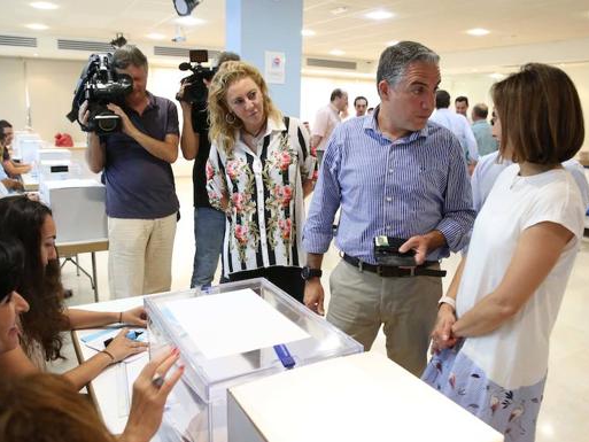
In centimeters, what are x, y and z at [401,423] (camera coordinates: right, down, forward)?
(14, 27, 64)

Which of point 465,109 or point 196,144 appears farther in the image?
point 465,109

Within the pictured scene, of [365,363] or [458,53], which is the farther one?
[458,53]

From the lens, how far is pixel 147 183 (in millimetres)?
2253

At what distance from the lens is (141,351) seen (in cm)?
139

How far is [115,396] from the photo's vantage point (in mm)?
1213

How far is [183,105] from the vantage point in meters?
2.37

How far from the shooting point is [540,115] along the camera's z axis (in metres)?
1.09

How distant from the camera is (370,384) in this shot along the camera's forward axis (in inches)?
28.8

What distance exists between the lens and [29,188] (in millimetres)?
4664

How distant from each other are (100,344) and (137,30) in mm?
7393

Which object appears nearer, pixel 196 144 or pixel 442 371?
pixel 442 371

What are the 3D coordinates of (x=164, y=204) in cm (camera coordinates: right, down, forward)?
(-61, -8, 232)

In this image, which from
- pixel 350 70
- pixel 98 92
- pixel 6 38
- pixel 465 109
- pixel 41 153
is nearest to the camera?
pixel 98 92

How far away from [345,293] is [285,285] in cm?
36

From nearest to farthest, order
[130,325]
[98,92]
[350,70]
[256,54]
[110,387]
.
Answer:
1. [110,387]
2. [130,325]
3. [98,92]
4. [256,54]
5. [350,70]

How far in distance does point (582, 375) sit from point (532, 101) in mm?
2282

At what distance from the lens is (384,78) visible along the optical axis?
149 centimetres

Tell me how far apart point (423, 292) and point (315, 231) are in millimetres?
421

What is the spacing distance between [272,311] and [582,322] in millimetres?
3274

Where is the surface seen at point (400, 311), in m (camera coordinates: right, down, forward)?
(0.33, 0.29, 1.54)

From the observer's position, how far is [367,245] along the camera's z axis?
1.55 m

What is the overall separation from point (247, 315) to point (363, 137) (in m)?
0.80
